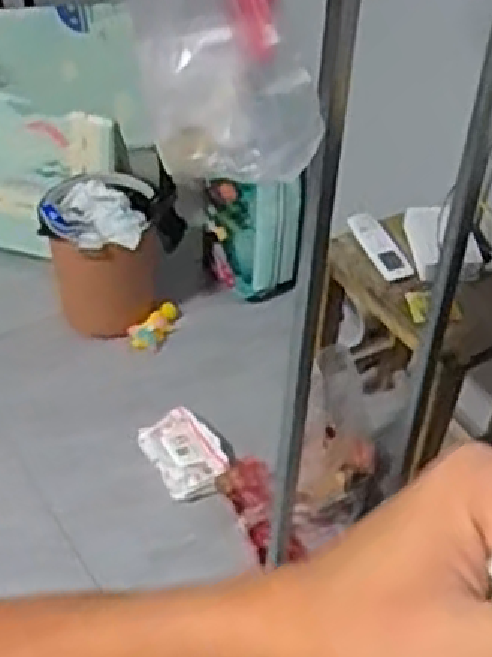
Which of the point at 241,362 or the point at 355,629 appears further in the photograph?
the point at 241,362

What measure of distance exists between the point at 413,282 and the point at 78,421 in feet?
2.674

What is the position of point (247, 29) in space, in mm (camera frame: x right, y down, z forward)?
(1, -282, 924)

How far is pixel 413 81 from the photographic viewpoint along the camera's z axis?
5.566ft

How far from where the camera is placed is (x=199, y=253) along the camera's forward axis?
2715mm

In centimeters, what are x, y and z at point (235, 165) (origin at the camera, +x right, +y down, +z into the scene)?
(-1.0, -15.6, 94.3)

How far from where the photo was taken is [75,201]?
219.4 centimetres

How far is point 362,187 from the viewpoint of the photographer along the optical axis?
6.140 ft

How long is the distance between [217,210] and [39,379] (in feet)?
1.852

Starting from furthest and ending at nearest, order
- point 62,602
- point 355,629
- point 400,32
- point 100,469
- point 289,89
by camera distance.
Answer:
1. point 100,469
2. point 400,32
3. point 289,89
4. point 62,602
5. point 355,629

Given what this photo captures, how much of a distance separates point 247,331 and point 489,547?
1958 millimetres

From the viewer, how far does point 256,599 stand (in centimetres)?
32.9

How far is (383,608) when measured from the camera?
28.2cm

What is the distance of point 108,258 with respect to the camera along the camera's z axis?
211.9cm

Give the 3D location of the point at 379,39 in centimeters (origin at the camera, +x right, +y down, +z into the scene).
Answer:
(21.8, -47.3, 160.2)

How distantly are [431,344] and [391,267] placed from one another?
0.952ft

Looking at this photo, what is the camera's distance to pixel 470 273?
167.2cm

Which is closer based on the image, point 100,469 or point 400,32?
point 400,32

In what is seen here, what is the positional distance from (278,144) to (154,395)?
1.225m

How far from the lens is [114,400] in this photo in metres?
2.123

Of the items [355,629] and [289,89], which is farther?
[289,89]

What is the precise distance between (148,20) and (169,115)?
94 mm

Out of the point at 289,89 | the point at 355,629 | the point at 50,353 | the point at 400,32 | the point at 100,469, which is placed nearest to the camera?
the point at 355,629
